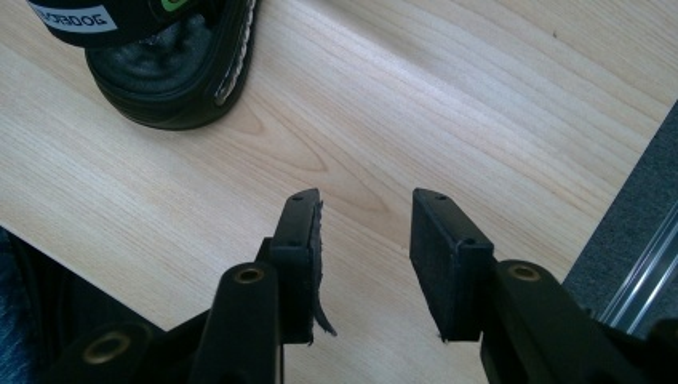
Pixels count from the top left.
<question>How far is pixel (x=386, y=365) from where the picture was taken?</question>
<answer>18.6 cm</answer>
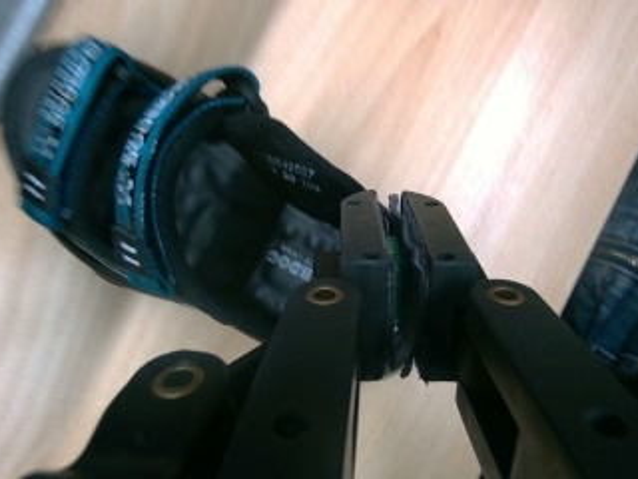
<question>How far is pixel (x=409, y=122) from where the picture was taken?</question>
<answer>20.6 cm</answer>
